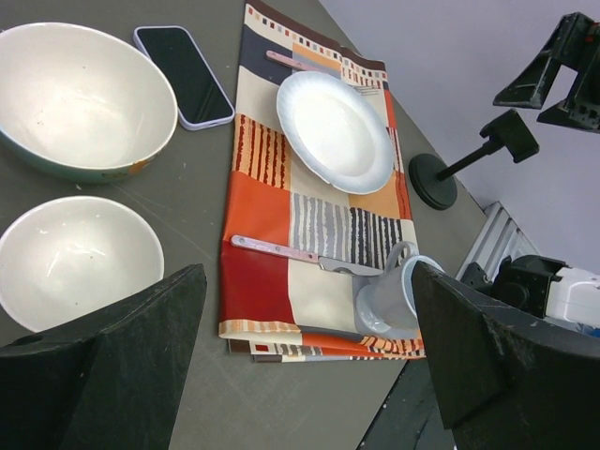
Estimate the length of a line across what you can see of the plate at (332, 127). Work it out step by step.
Real size ≈ 20.7 cm
Opposite edges: (284, 81), (385, 182)
Apparent size = √((385 - 284)² + (182 - 81)²) = 143 px
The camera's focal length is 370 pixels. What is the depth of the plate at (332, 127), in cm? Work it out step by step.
Distance = focal length · real size / apparent size = 370 · 20.7 / 143 = 53.6 cm
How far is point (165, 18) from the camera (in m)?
0.497
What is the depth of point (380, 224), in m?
0.555
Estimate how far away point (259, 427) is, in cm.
36.1
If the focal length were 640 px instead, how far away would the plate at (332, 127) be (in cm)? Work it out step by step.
Distance = focal length · real size / apparent size = 640 · 20.7 / 143 = 92.6 cm
